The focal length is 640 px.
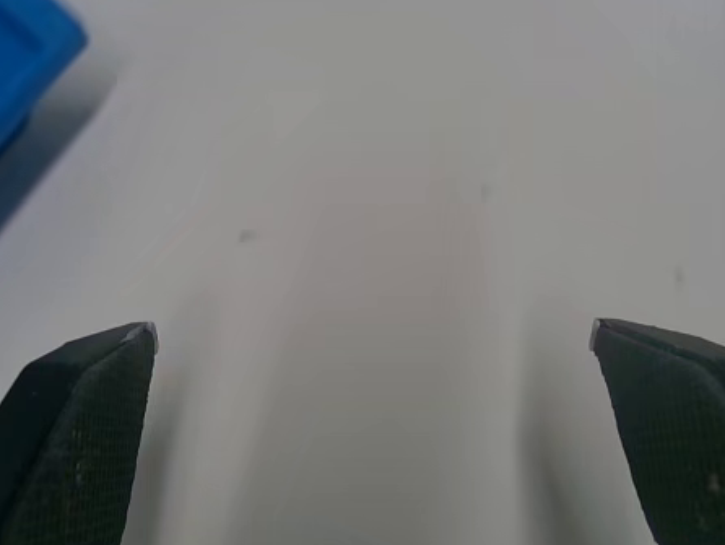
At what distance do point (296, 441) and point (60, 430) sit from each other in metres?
0.077

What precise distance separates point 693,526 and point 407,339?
8.0 cm

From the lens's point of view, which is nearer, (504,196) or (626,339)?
(626,339)

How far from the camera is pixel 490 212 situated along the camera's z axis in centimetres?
17.0

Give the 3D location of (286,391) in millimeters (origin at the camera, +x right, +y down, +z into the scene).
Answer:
(-17, 27, 144)

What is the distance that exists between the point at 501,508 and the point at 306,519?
0.039 metres

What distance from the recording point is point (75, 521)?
68mm

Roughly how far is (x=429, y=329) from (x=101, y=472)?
9.0 cm

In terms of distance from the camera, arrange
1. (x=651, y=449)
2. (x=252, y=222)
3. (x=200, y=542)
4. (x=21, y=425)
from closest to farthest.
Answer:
(x=21, y=425) < (x=651, y=449) < (x=200, y=542) < (x=252, y=222)

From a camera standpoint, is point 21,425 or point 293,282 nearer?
point 21,425

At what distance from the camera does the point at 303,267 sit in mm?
162

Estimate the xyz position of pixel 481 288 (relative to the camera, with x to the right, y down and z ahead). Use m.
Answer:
(0.029, 0.004, 0.158)

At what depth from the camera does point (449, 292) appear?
15.7cm

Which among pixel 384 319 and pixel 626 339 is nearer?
pixel 626 339

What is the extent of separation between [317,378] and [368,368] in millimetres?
12

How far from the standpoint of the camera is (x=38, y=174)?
0.184 m

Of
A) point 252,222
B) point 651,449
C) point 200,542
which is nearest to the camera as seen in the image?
point 651,449

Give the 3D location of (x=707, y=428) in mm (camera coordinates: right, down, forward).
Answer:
(40, 18, 75)

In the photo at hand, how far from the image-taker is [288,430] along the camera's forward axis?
0.454 ft

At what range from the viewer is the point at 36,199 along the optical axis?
0.587 feet

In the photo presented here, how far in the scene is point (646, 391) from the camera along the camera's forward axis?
89 mm

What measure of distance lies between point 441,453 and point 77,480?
8.4 centimetres

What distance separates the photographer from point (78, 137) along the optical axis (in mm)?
191
